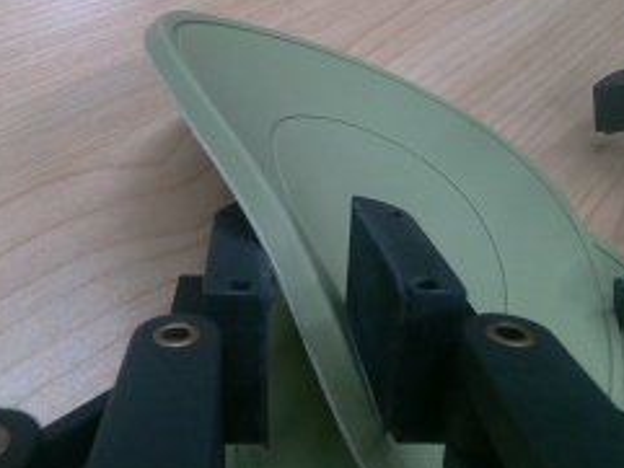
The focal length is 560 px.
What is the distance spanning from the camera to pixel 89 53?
0.182 meters

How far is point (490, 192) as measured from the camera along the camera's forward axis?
0.617 ft

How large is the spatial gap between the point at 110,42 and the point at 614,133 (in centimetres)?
21.0

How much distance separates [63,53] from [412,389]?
16.2 cm

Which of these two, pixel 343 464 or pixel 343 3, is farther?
pixel 343 3

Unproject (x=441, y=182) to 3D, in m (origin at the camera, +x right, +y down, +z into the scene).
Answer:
(0.040, -0.016, 0.182)

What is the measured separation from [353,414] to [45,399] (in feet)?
0.271

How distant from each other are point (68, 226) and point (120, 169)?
25 millimetres

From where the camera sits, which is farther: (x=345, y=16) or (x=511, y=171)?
(x=345, y=16)

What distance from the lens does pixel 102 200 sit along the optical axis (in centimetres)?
15.8

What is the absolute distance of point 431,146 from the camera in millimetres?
187

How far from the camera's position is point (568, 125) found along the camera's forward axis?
24.6cm

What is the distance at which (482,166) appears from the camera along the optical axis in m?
0.192

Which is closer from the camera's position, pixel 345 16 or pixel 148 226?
pixel 148 226

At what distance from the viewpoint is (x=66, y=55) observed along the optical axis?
17.9 cm

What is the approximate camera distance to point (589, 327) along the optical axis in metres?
0.176

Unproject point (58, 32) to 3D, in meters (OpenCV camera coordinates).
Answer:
(-0.087, -0.070, 0.183)

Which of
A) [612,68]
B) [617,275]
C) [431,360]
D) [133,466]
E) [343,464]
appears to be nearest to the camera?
[133,466]

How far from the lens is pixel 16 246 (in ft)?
0.471

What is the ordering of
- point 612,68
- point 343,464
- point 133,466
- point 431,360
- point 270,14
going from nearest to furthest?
point 133,466 → point 431,360 → point 343,464 → point 270,14 → point 612,68

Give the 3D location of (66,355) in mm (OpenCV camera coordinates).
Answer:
(-61, 30, 135)

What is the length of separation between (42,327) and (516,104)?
0.660 ft

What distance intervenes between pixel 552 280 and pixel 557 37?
15.1 centimetres
